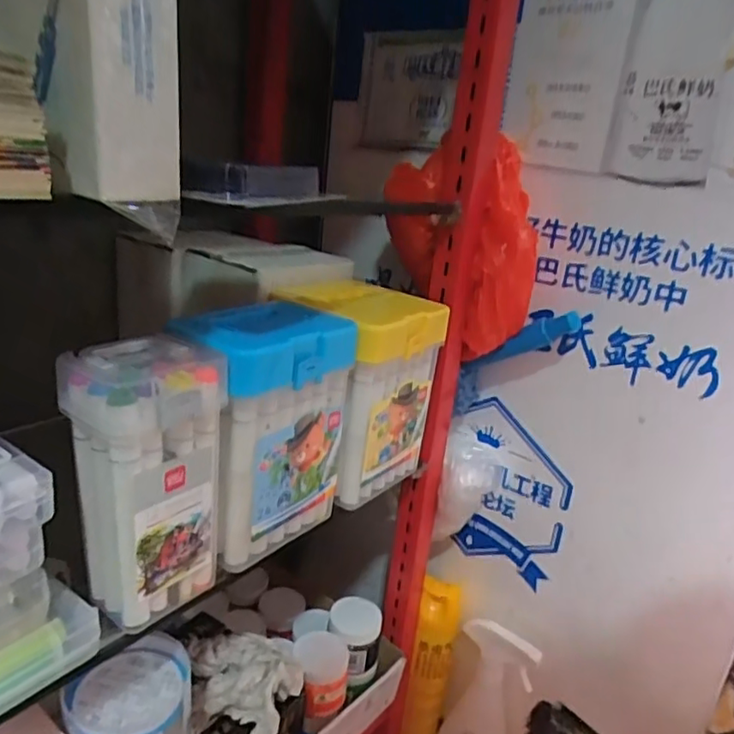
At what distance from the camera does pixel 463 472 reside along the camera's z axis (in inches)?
23.54

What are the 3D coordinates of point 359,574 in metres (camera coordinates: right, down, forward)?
(-0.013, 0.376, 1.094)

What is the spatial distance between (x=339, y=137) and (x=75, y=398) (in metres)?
0.455

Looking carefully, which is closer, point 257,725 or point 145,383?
point 145,383

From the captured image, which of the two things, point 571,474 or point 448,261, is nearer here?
point 448,261

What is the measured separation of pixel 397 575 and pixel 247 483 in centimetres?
31.4

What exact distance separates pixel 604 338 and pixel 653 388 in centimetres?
6.0

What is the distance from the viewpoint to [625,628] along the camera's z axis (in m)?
0.593

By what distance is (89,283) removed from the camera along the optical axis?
1.958 feet

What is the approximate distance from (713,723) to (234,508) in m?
0.494

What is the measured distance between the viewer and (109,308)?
61.4cm

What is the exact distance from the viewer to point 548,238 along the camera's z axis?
0.561 m

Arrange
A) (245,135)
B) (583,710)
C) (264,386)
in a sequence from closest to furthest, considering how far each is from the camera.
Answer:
(264,386), (583,710), (245,135)

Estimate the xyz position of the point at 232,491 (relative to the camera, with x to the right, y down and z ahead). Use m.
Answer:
(-0.086, 0.080, 0.388)

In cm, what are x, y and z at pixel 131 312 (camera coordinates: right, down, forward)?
(-23.1, -5.3, 59.2)

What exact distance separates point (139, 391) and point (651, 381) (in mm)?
427

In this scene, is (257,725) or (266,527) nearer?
(266,527)

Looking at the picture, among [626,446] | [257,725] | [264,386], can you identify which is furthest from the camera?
[626,446]

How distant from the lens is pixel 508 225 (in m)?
0.543

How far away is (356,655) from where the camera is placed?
62.4cm

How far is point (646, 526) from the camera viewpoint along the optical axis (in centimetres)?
56.4

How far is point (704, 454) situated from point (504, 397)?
186 mm

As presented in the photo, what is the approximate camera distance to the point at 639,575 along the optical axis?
22.68 inches
